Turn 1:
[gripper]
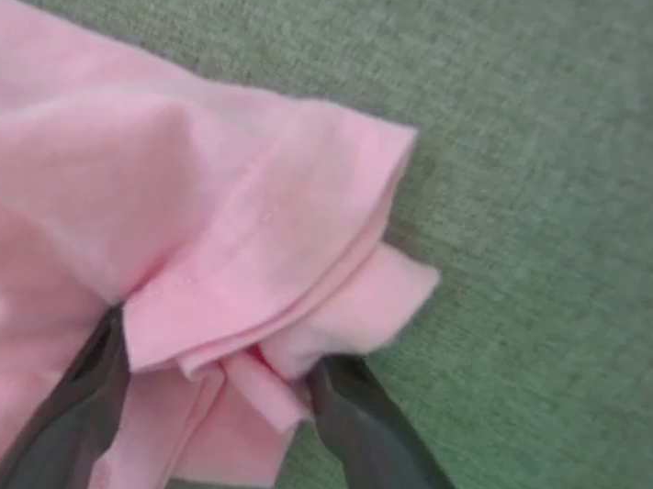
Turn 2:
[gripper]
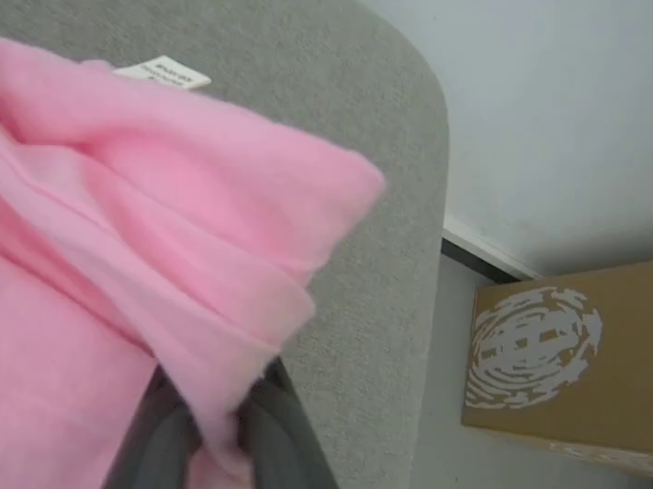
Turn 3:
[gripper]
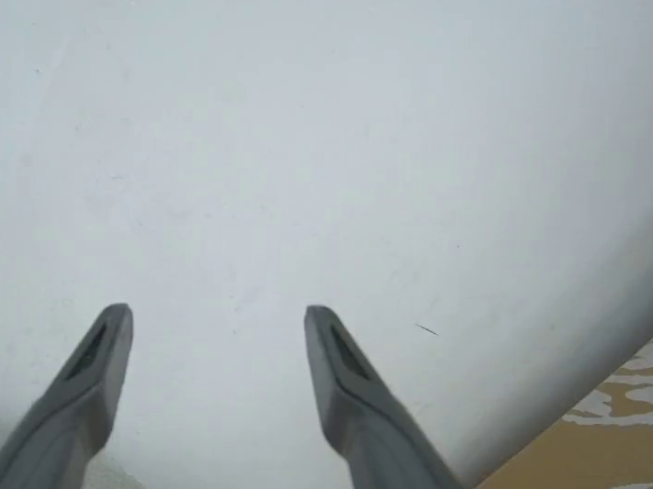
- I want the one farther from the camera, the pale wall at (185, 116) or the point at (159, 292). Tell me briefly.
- The point at (159, 292) sits farther back.
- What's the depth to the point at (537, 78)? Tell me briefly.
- Approximately 44.6 cm.
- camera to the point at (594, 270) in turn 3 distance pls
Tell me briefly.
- 60.4 cm from the camera.
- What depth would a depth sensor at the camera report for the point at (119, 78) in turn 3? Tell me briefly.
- Approximately 31.6 cm.
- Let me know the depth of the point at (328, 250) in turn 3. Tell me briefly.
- Close to 46.2 cm.
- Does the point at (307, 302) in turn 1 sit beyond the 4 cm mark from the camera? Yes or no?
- yes
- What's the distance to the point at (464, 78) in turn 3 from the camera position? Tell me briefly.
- Roughly 42.1 cm from the viewpoint.
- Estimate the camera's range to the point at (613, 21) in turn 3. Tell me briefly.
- 44.3 cm.
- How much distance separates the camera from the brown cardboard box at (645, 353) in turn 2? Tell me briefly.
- Close to 66.0 cm.
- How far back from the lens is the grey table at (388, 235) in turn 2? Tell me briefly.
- It's about 29.3 cm away.
